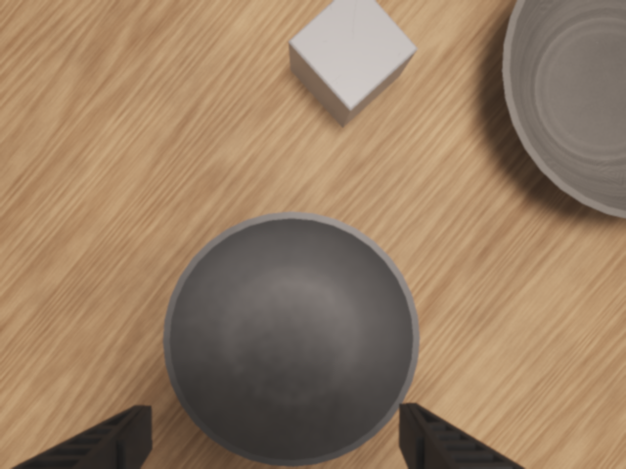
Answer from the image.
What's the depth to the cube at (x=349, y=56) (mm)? I'd say 196 mm.
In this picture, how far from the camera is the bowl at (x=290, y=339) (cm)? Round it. It's roughly 23 cm from the lens.
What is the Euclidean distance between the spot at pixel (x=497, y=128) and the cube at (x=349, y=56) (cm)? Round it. I'd say 9 cm.
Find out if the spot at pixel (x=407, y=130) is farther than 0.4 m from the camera No.
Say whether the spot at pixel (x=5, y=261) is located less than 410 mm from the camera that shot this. Yes.
